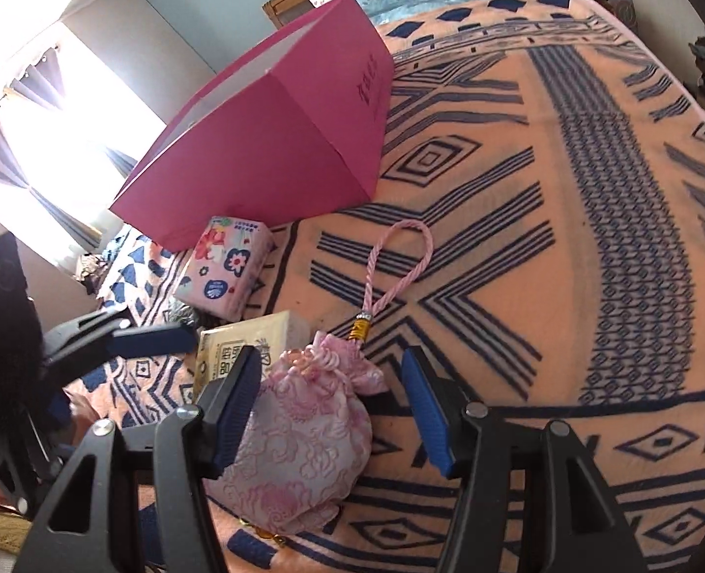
Prompt: Where along the depth axis is the spot at pixel 478,178, counting from the camera?
[A] 157 mm [B] 90 mm [C] 51 mm
Response: [A] 157 mm

Prompt: Where along the depth axis is the spot at pixel 260,268, counting from the camera?
[A] 215 mm [B] 117 mm [C] 396 mm [D] 64 mm
Response: [A] 215 mm

Prompt: Where along the depth axis is the spot at pixel 492,219, counting from the camera?
[A] 142 mm [B] 293 mm [C] 602 mm [D] 69 mm
Response: [A] 142 mm

Prompt: Where along the depth axis is the spot at pixel 473,445, counting from the camera?
[A] 142 mm [B] 30 mm [C] 65 mm
Response: [C] 65 mm

Prompt: Where along the depth axis is the spot at pixel 314,209, counting from the camera?
[A] 122 mm [B] 209 mm
Response: [B] 209 mm

Prompt: Where along the depth axis is the spot at pixel 185,50, counting from the camera?
[A] 1851 mm [B] 2686 mm [C] 3896 mm
Response: [A] 1851 mm

